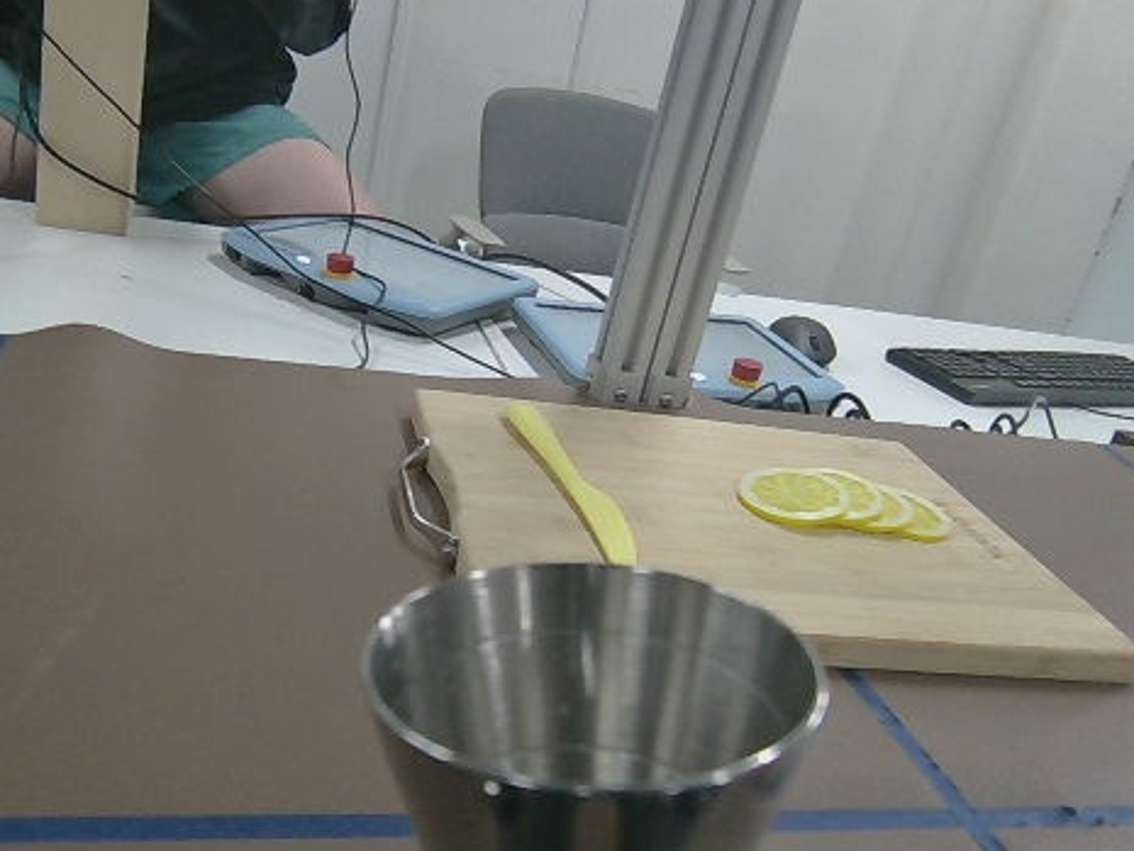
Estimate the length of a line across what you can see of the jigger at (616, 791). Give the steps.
Physical size: about 3.7 cm
Opposite edges: (403, 791), (779, 791)
Size in pixels = 779 - 403 = 376 px
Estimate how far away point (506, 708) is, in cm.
14.3
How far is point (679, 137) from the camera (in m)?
0.676
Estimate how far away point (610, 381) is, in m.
0.734
